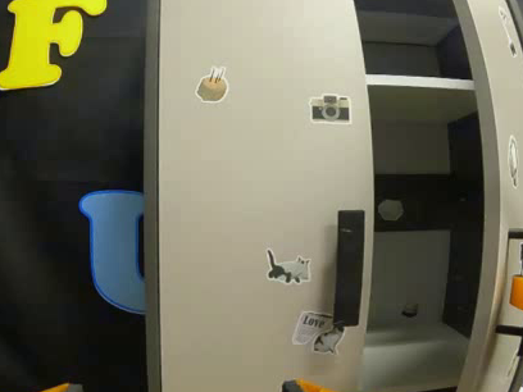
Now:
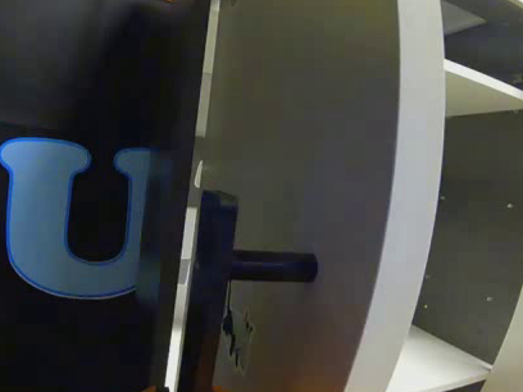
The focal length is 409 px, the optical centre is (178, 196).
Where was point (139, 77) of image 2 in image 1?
hidden
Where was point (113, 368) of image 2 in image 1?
hidden
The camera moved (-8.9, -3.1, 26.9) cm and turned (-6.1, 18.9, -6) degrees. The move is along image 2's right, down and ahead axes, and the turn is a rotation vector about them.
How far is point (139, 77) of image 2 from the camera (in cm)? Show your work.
In image 1: hidden, so can't triangulate
Estimated depth ≈ 39.4 cm
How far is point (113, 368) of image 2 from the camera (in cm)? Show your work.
In image 1: hidden, so can't triangulate
Estimated depth ≈ 42.2 cm
